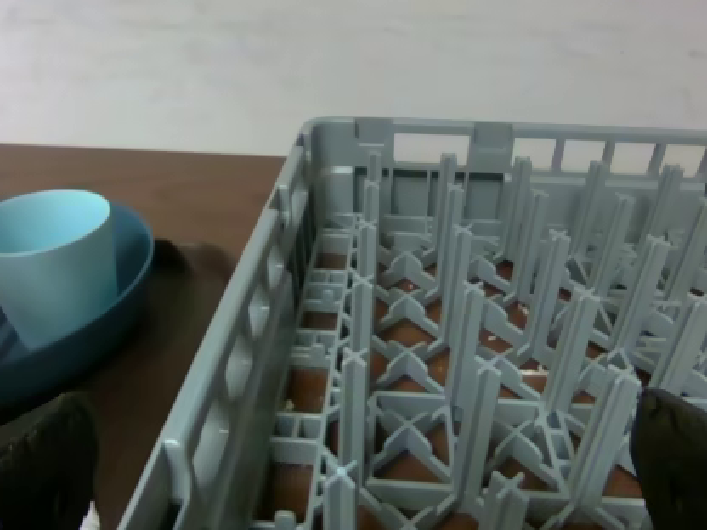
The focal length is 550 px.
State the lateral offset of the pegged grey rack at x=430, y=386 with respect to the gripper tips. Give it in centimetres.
right by 4.3
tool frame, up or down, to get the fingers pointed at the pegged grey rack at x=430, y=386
down
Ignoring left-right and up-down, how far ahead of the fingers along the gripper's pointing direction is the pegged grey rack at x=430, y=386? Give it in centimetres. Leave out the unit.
17.4
